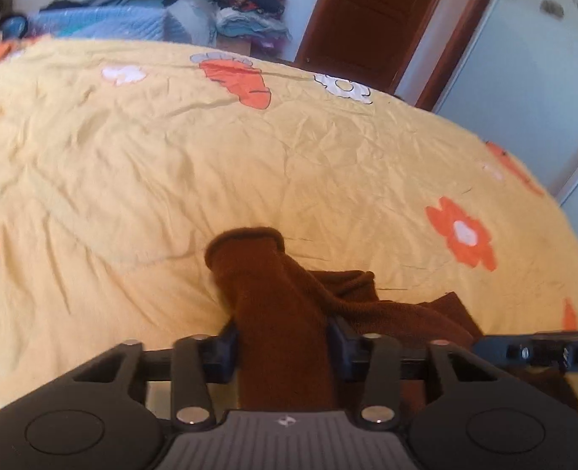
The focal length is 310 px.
Tell me the distance between the camera and the point at (x=272, y=442). No need to be exact.
Answer:
0.05 metres
Which is the closer of the two, the point at (x=499, y=46) or the point at (x=404, y=313)?
Answer:
the point at (x=404, y=313)
Which is farther from the spot the photo was taken from, the point at (x=429, y=247) or the point at (x=96, y=344)?
Answer:
the point at (x=429, y=247)
